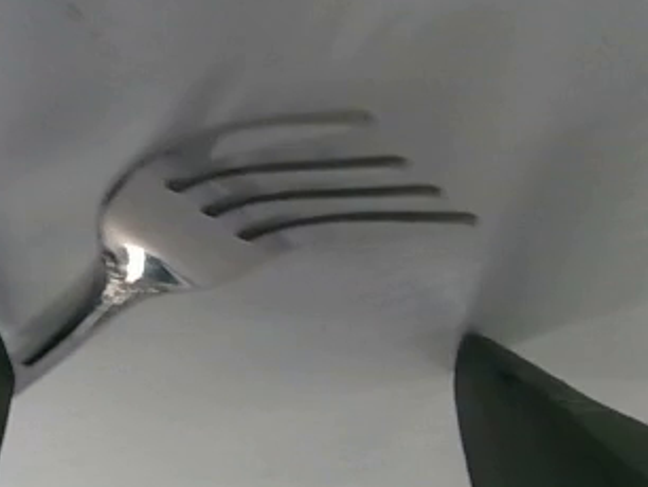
<question>Find the depth of pixel <62, 47>.</question>
<answer>Roughly 10.9 cm.</answer>
<question>Give the depth of pixel <365, 439> relative to the camera.</question>
<answer>Roughly 17.2 cm.</answer>
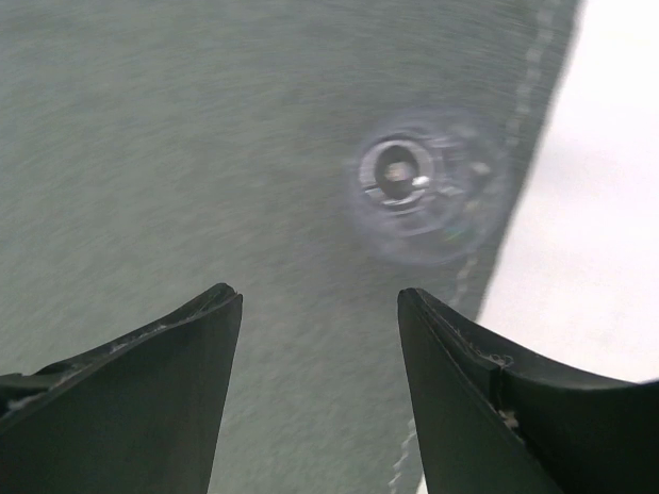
<question>Find the depth of pixel <138, 241>.</question>
<answer>Roughly 31.3 cm.</answer>
<question>Give the depth of pixel <437, 462> relative to the camera.</question>
<answer>Roughly 10.1 cm.</answer>
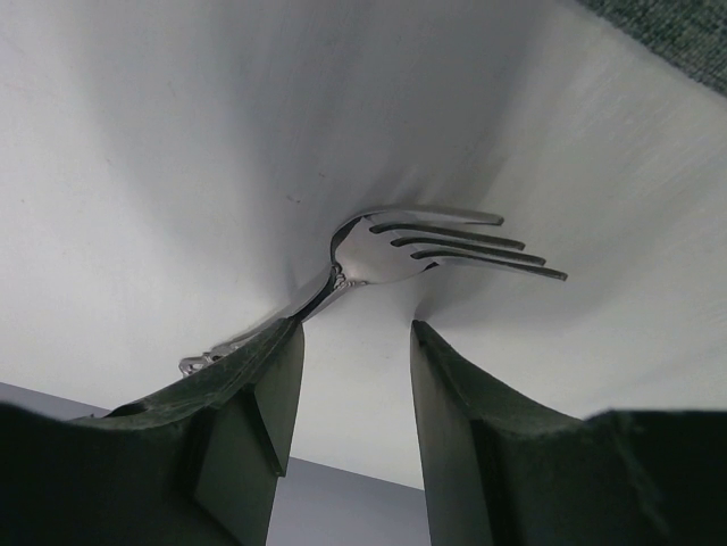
<question>Find the depth of pixel <449, 333>.</question>
<answer>Roughly 15.4 cm.</answer>
<question>Give the depth of pixel <92, 181> relative to the camera.</question>
<answer>Roughly 11.7 cm.</answer>
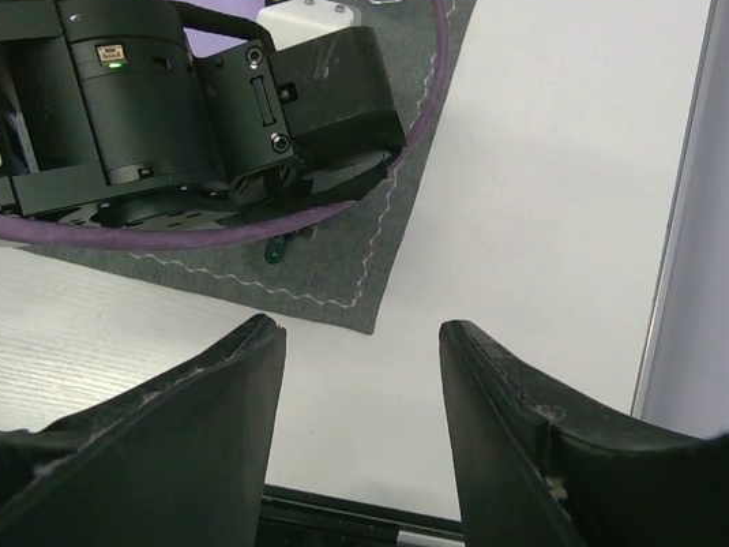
<question>Find the depth of pixel <478, 6>.</question>
<answer>Roughly 50.0 cm.</answer>
<question>Give the depth of pixel <500, 247> relative to the camera.</question>
<answer>Roughly 49.4 cm.</answer>
